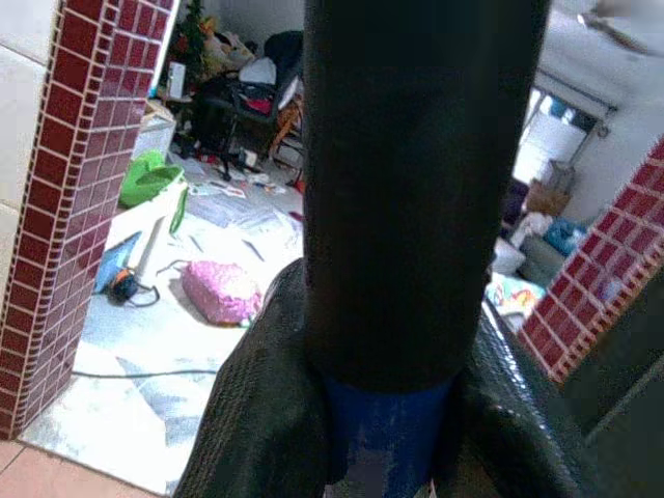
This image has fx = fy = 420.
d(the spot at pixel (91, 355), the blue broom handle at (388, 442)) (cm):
123
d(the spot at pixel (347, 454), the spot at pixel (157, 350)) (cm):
126
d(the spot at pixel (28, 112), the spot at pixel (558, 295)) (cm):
95
